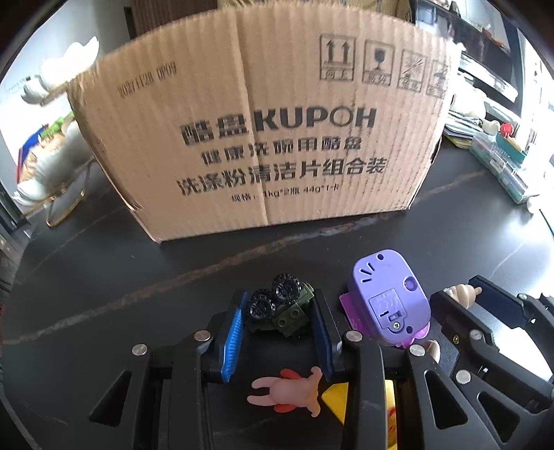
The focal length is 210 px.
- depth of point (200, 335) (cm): 8
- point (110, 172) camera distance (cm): 10
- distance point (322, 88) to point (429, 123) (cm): 7
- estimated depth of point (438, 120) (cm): 9
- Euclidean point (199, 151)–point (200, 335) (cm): 9
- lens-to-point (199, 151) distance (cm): 10
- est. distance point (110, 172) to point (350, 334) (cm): 16
